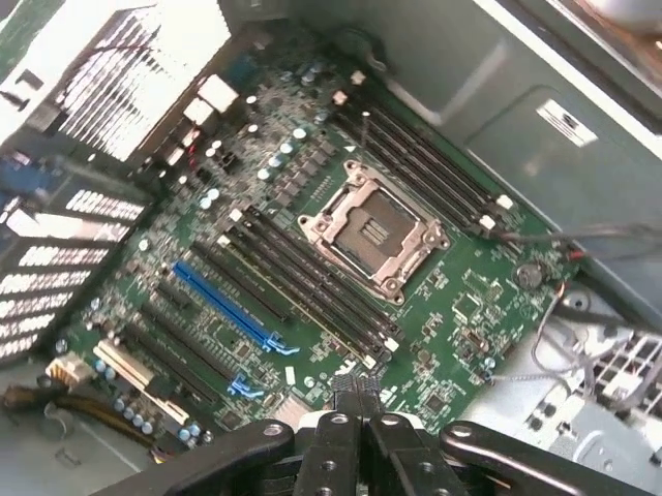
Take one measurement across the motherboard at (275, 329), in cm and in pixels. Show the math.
True span ≈ 30.4 cm
Edges: (186, 443), (432, 131)
Apparent span = √((432 − 186)² + (443 − 131)²) = 397 px
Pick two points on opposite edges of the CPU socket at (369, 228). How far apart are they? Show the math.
True span ≈ 8.4 cm
Edges: (332, 198), (417, 267)
Apparent span = √((417 − 332)² + (267 − 198)²) = 109 px
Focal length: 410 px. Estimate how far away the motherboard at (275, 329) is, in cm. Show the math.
Depth = focal length × true span ÷ apparent span = 410 × 30.4 ÷ 397 = 31.4 cm
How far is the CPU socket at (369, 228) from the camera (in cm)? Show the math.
Depth = focal length × true span ÷ apparent span = 410 × 8.4 ÷ 109 = 31.6 cm
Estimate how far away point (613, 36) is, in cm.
16.7
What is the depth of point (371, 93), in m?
0.316
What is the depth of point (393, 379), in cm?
31.5
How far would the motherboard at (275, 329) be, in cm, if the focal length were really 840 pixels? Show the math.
Depth = focal length × true span ÷ apparent span = 840 × 30.4 ÷ 397 = 64.3 cm
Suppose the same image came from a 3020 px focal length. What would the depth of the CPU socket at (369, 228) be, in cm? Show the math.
Depth = focal length × true span ÷ apparent span = 3020 × 8.4 ÷ 109 = 232.7 cm
